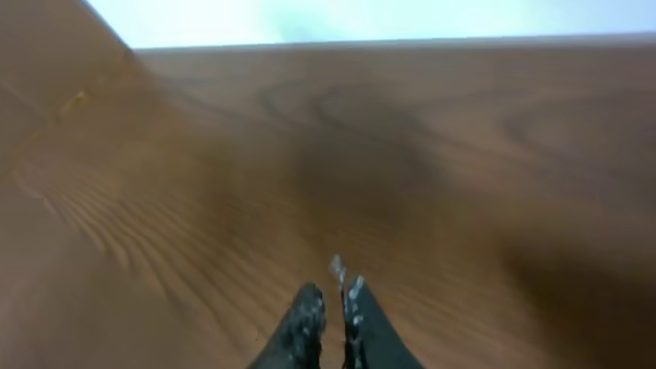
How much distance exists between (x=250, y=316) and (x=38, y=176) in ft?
1.760

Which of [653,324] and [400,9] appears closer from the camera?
[653,324]

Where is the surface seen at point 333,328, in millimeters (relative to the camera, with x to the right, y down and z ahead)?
(1, 30, 73)

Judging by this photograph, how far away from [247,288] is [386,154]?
16.7 centimetres

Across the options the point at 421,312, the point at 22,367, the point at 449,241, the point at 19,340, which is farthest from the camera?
the point at 19,340

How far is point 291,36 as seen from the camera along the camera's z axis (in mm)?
483

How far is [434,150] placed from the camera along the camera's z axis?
30.0 centimetres

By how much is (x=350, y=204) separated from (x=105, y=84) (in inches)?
26.26

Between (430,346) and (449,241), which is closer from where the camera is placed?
(430,346)

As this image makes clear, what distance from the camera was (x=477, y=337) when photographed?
0.684 feet

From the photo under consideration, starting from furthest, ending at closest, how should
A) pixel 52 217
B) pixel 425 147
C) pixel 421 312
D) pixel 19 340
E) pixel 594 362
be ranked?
1. pixel 52 217
2. pixel 19 340
3. pixel 425 147
4. pixel 421 312
5. pixel 594 362

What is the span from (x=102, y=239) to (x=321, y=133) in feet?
0.942

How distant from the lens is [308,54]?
47.1 cm

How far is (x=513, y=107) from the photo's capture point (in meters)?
0.294

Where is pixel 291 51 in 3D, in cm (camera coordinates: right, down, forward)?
(-5.0, -18.4, 49.3)

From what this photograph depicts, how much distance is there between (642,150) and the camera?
0.234 meters

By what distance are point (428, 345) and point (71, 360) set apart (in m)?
0.322

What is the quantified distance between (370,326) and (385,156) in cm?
25.6

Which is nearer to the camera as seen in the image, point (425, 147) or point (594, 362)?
point (594, 362)

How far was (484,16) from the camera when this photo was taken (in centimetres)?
32.6

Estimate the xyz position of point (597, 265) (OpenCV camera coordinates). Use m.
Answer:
(0.157, 0.048, 0.206)

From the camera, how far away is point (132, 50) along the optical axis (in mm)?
771

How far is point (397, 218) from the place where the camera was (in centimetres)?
27.5
